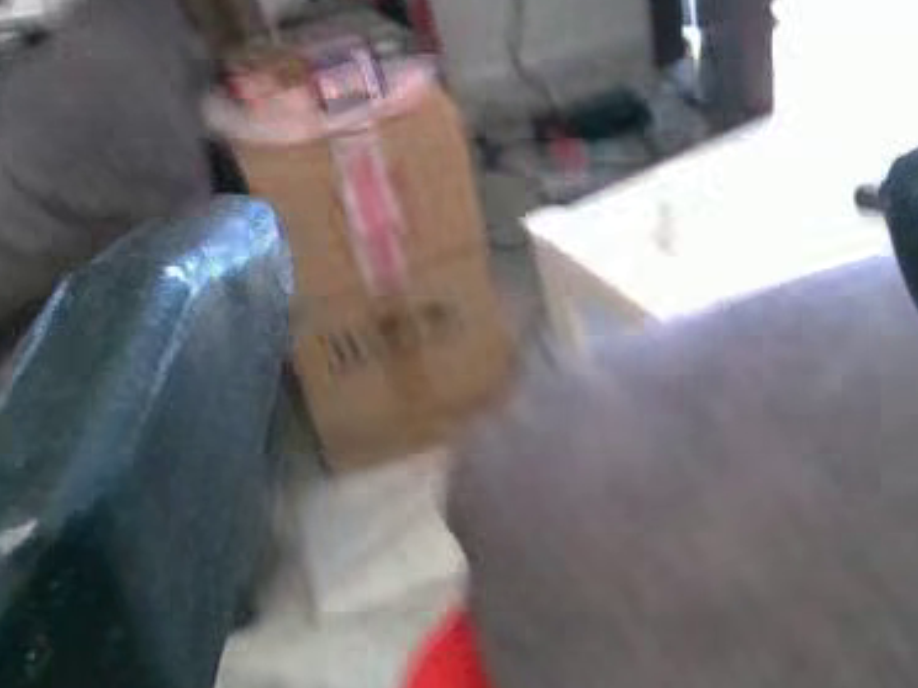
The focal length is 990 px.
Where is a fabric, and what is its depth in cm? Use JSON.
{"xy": [758, 578], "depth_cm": 31.3}
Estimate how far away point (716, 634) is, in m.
0.31
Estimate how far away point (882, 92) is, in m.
1.03
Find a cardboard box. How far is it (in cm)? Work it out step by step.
Position in the image: (396, 368)
Edge pixels: (305, 390), (506, 333)
Size in pixels = sqrt((506 - 305)**2 + (390 - 333)**2) = 209 px
True size ~ 23.7 cm
Depth = focal length * true size / size in pixels = 990 * 23.7 / 209 = 112.3 cm
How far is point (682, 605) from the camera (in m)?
0.31
